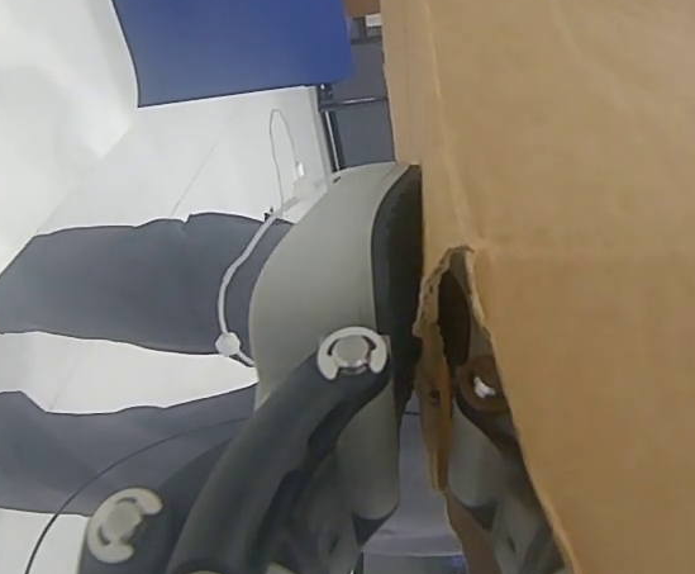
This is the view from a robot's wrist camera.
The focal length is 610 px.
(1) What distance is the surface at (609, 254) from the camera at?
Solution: 0.074 m
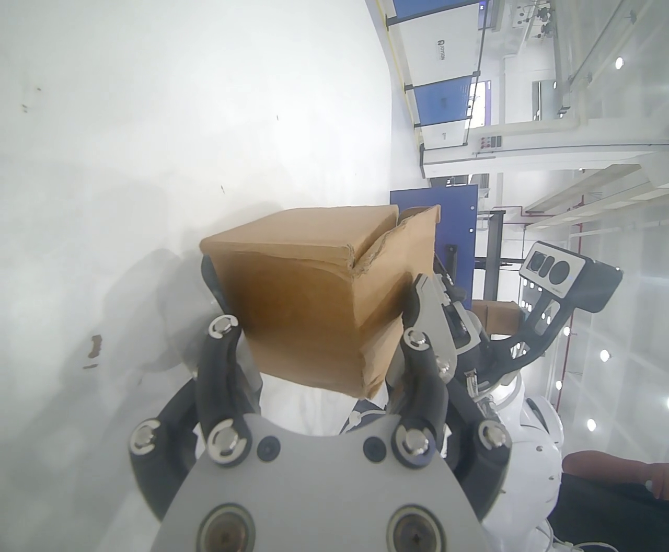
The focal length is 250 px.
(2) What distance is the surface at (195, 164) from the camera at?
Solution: 0.121 m
